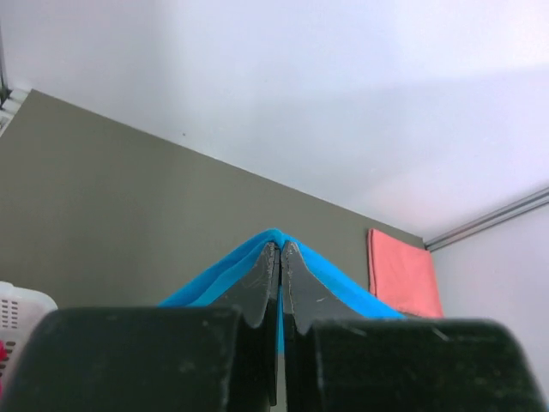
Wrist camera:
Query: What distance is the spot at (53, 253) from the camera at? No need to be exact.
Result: 54 centimetres.
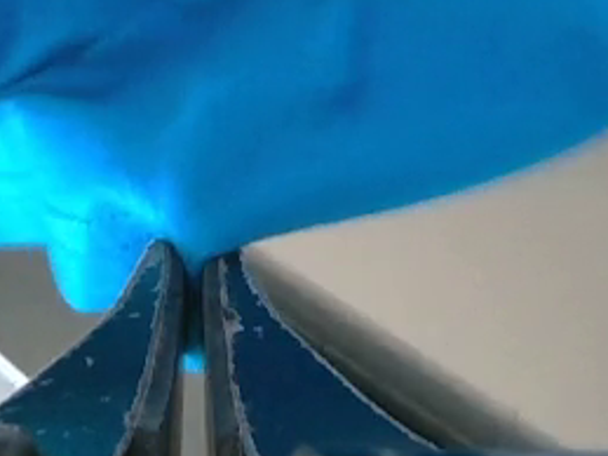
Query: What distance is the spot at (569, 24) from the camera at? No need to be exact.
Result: 22 centimetres.
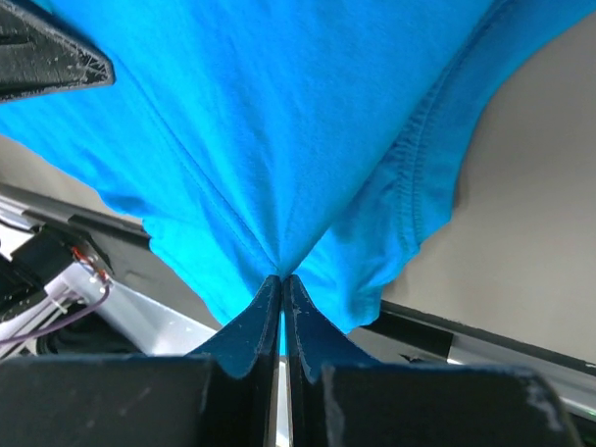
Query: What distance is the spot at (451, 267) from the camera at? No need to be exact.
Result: 18 centimetres.
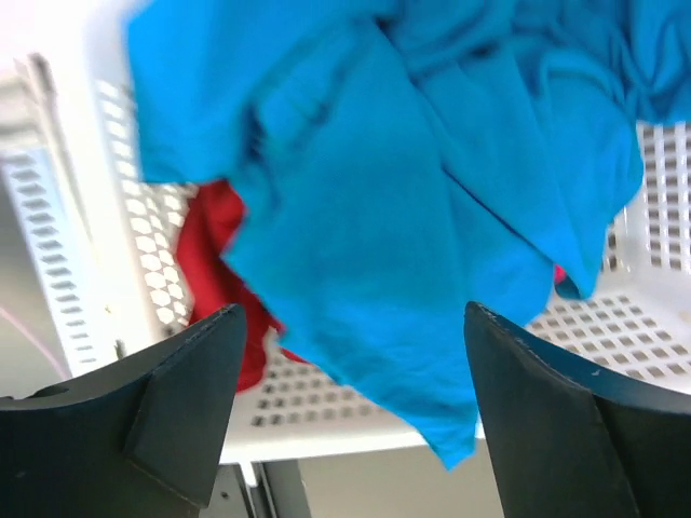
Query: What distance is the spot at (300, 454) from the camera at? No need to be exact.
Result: 23 centimetres.
